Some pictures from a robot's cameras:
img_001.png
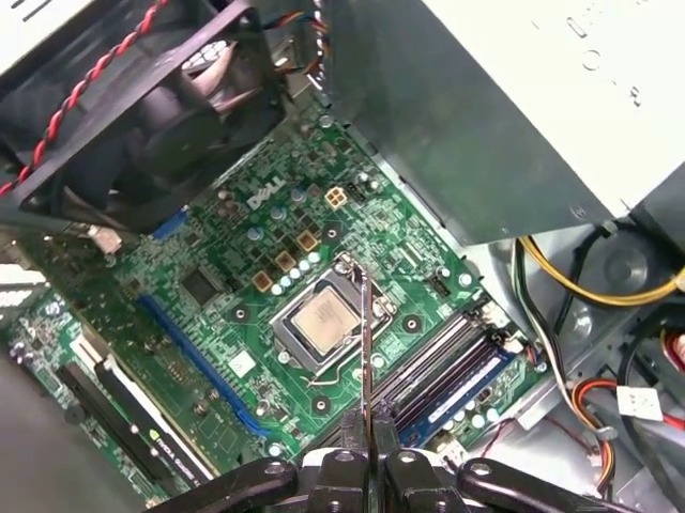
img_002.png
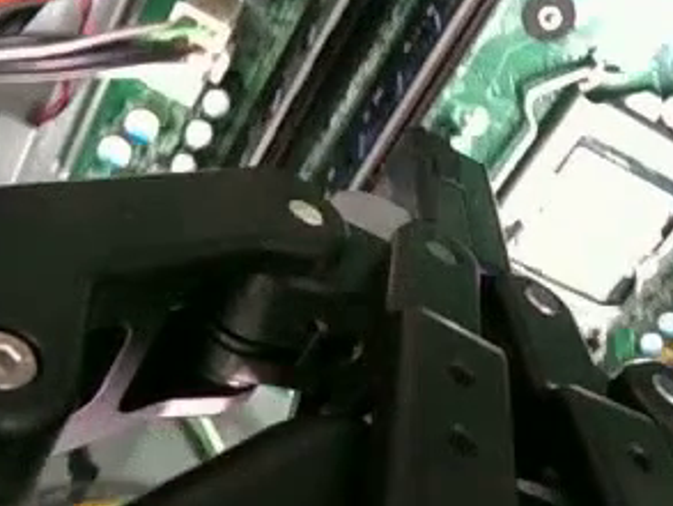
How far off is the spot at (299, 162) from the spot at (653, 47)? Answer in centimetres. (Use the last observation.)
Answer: 8.6 cm.
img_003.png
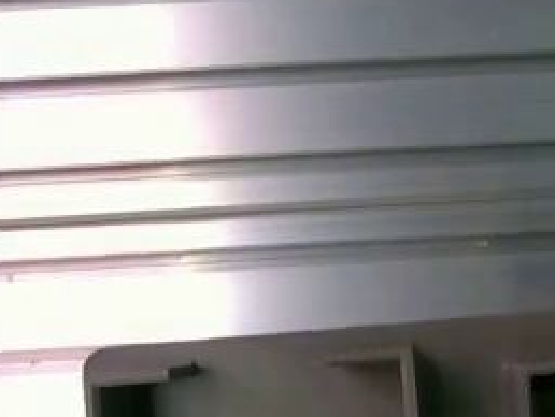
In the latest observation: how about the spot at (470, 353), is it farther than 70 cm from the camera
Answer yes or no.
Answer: No.
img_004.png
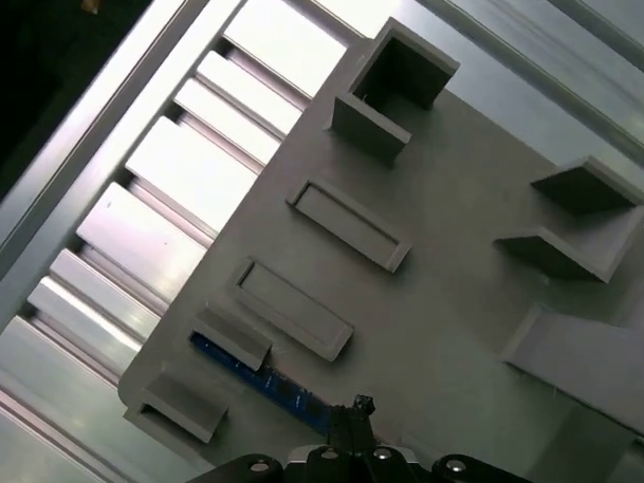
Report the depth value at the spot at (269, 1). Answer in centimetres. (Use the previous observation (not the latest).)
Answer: 39.0 cm.
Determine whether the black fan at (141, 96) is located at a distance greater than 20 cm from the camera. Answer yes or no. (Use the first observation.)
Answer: No.
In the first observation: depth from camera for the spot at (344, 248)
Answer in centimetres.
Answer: 26.5 cm.
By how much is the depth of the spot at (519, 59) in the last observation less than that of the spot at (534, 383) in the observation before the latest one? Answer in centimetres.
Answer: 12.9 cm.
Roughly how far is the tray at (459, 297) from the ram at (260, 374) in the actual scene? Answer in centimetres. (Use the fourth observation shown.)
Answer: 9.7 cm.
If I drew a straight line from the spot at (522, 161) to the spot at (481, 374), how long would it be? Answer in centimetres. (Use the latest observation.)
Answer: 10.3 cm.
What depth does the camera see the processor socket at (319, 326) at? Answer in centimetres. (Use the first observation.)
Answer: 25.7 cm.
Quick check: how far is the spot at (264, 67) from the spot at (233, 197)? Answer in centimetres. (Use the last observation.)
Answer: 6.5 cm.
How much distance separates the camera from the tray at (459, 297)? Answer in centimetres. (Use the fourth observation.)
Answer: 19.6 cm.
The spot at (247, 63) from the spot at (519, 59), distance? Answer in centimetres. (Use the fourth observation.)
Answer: 13.4 cm.
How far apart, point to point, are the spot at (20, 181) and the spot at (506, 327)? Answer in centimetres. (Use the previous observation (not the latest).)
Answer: 22.1 cm.
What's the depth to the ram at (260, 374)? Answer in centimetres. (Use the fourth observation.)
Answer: 17.9 cm.
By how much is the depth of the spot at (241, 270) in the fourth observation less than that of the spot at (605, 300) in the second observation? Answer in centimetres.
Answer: 5.0 cm.
